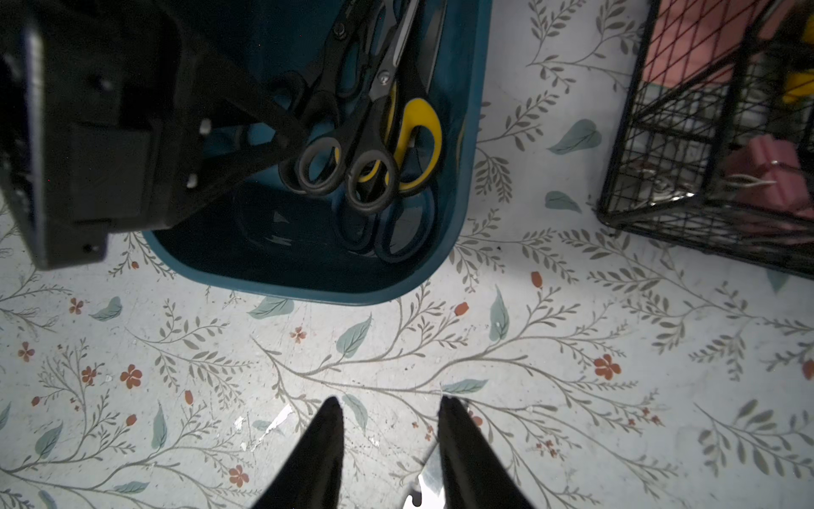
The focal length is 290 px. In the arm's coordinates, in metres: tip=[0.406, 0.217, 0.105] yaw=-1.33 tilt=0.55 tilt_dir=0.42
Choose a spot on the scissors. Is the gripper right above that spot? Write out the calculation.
Scissors: pixel (357, 144)
Going straight down, the gripper lands at: (412, 343)
Gap right in the image ≈ -0.029 m
Gap up in the image ≈ 0.110 m
Image right, in the arm's axes = (cos(yaw), sin(yaw)) = (cos(-1.33), sin(-1.33)) = (0.238, -0.971)
Image up, in the arm's axes = (-sin(yaw), cos(yaw)) = (0.971, 0.238)
Move = gap right · image right + gap up · image up = -0.029 · (0.238, -0.971) + 0.110 · (0.971, 0.238) = (0.100, 0.054) m
Target = tip + move = (0.406, 0.217) + (0.100, 0.054) = (0.506, 0.271) m
Distance to move = √(0.100² + 0.054²) = 0.114 m
Lined up (within 0.02 m)? 0.114 ≥ 0.02, so no
